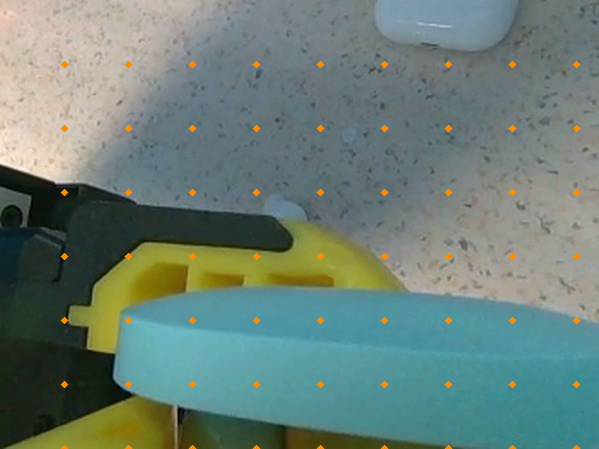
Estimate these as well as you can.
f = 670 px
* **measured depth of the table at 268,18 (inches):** 13.6
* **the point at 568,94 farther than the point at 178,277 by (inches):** 6.3
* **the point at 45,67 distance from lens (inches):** 16.6
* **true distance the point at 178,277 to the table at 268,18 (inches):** 10.3
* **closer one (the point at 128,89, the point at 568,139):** point at 568,139
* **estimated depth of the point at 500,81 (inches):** 11.3
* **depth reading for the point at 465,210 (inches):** 11.2
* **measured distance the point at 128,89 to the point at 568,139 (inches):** 9.4
